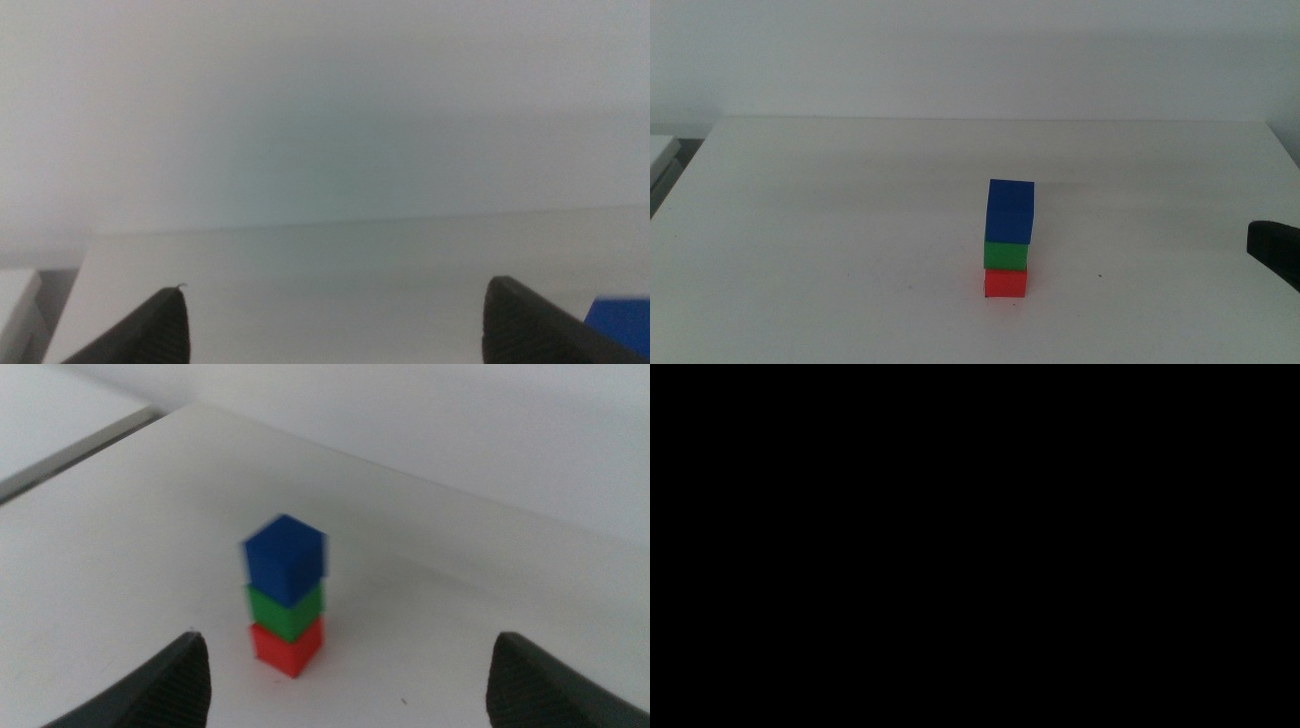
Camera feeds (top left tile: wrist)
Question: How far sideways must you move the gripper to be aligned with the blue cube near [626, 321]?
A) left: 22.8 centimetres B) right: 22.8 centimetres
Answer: B

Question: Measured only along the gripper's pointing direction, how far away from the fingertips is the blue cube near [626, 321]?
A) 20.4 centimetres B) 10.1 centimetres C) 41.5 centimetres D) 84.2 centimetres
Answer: A

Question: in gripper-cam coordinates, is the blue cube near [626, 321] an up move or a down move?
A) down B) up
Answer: A

